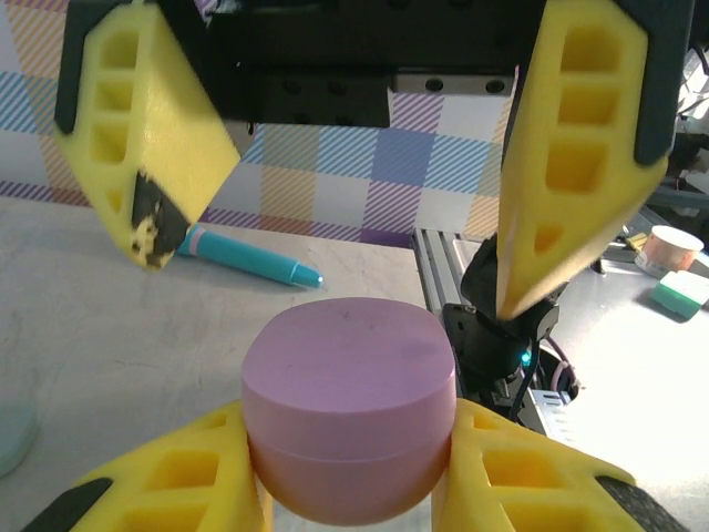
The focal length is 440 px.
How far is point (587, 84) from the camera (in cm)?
8.2
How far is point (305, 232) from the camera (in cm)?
76.1
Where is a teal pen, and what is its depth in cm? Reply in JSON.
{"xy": [249, 258], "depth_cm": 55.8}
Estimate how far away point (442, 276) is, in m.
0.639
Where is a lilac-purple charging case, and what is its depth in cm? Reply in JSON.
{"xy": [351, 411], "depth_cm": 6.3}
